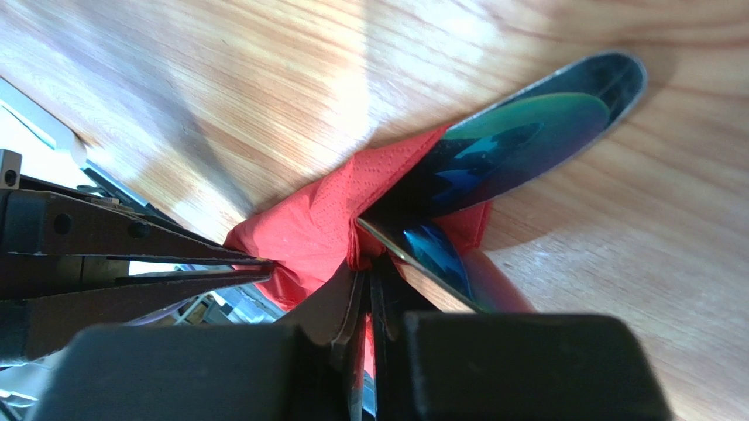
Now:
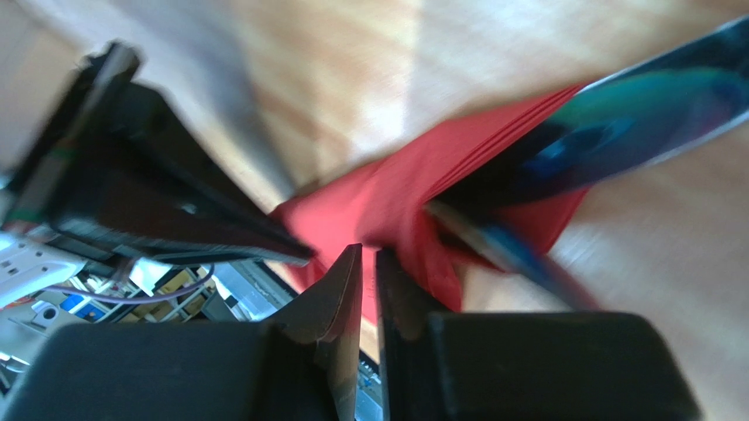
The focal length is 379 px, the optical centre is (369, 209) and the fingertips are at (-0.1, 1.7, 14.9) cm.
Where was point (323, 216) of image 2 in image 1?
[276, 233]
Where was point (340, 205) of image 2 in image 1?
[287, 224]
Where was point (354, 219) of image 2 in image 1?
[301, 235]
